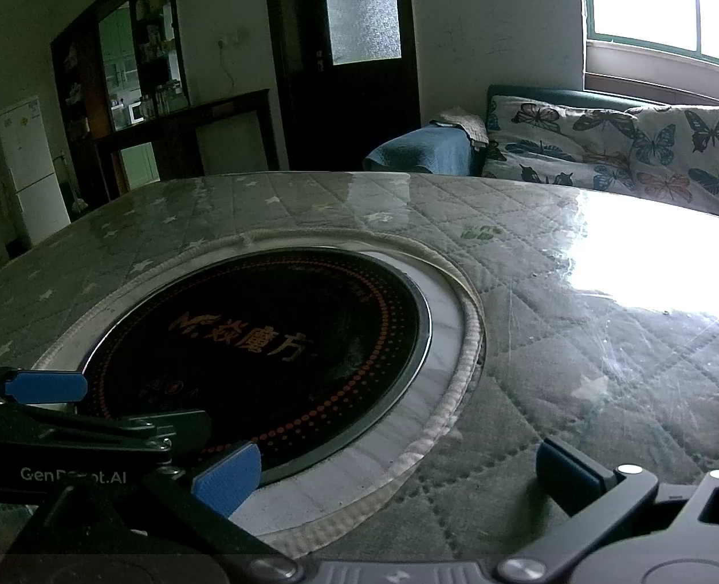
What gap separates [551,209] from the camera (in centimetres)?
36.9

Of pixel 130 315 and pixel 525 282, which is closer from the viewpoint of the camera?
pixel 525 282

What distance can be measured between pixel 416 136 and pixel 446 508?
4.507 ft

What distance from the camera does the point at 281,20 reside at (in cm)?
207.6

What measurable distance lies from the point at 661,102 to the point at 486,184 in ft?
6.017

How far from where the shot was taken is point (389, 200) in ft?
1.393

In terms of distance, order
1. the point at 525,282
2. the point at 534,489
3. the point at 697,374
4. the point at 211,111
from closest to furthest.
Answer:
1. the point at 534,489
2. the point at 697,374
3. the point at 525,282
4. the point at 211,111

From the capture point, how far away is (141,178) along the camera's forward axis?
12.569ft

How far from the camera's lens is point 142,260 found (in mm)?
384

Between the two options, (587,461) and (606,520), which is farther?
(587,461)

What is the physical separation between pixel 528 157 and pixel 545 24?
718 mm

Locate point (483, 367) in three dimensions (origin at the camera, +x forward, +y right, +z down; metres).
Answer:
(0.194, 0.059, 0.036)

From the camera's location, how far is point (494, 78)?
5.547 feet

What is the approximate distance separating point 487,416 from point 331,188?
37.5 centimetres

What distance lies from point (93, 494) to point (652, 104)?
6.553ft

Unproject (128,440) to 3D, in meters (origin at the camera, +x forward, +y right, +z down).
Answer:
(0.127, -0.083, 0.049)

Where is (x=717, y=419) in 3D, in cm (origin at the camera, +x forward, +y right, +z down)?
(13.5, 16.3, 5.4)

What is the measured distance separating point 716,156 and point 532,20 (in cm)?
97.3

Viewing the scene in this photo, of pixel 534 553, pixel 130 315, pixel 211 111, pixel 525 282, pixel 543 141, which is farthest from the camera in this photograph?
pixel 211 111

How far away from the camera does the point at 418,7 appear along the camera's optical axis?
5.563ft

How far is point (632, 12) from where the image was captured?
5.434 ft

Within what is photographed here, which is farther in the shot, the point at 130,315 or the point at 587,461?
the point at 130,315

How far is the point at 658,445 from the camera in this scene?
0.133 m
